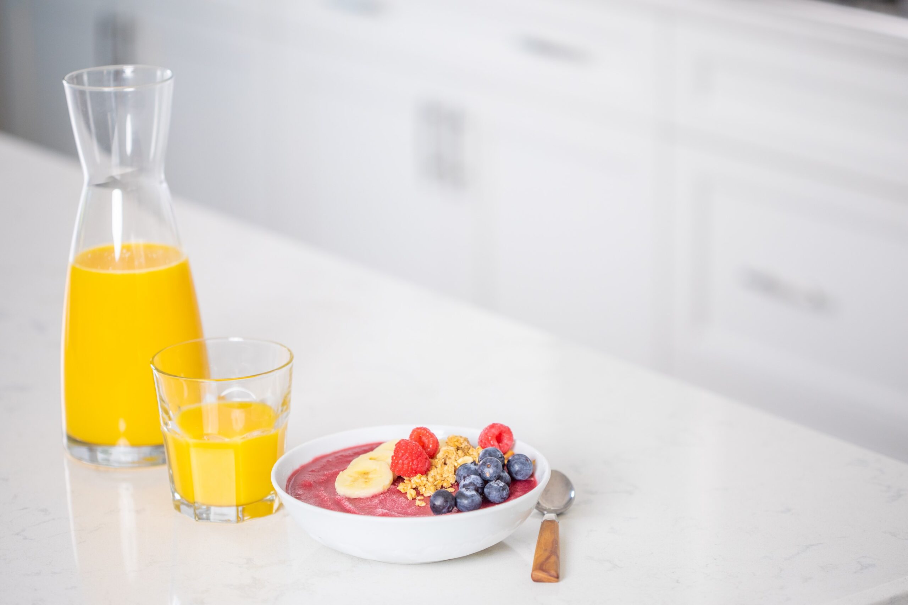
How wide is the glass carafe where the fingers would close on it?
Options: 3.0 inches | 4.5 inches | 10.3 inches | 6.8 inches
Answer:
3.0 inches
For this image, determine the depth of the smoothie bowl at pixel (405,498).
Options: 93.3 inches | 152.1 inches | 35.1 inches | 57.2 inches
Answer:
35.1 inches
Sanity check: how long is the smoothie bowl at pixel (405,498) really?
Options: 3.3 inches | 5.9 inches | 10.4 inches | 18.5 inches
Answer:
5.9 inches
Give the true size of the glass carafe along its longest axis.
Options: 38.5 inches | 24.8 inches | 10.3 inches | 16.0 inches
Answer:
10.3 inches
